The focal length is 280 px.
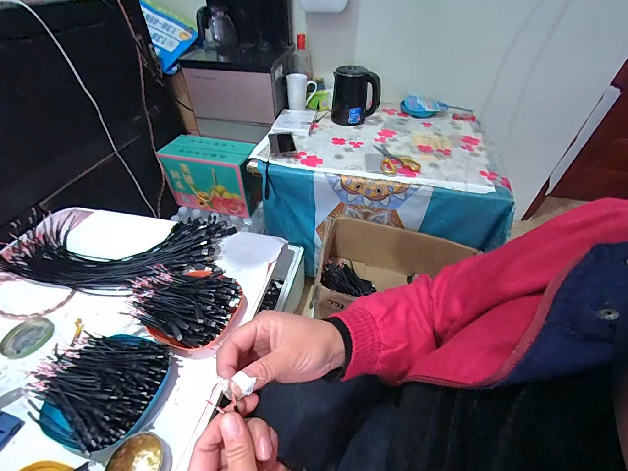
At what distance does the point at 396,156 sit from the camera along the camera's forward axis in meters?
0.869

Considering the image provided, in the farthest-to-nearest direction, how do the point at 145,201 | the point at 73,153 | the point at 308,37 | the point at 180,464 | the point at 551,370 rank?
the point at 308,37 → the point at 145,201 → the point at 73,153 → the point at 180,464 → the point at 551,370

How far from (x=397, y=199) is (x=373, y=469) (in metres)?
0.611

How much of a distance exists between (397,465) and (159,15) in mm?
1432

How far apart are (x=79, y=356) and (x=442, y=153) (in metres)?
0.971

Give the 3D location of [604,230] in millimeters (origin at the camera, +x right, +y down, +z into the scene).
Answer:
(216, -4, 211)

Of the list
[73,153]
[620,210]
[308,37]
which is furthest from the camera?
[308,37]

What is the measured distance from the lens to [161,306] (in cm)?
44.7

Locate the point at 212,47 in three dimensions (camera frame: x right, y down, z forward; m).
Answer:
(-0.359, -0.662, 1.001)

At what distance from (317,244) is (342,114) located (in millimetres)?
535

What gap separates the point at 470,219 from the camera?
0.781 metres

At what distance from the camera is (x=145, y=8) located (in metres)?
1.027

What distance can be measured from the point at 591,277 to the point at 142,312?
1.749ft

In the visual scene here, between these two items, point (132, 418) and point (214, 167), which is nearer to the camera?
point (132, 418)

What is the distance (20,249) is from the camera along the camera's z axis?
0.598m

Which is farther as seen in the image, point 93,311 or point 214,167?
point 214,167

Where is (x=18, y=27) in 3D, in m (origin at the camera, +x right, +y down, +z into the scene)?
(-0.616, -0.435, 0.593)

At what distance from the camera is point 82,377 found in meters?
0.375

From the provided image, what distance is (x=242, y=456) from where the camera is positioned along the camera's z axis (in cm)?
21.5

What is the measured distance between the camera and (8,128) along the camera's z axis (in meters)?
0.634

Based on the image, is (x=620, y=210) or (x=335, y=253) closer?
(x=620, y=210)

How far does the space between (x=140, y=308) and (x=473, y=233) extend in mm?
813

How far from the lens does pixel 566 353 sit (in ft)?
0.591
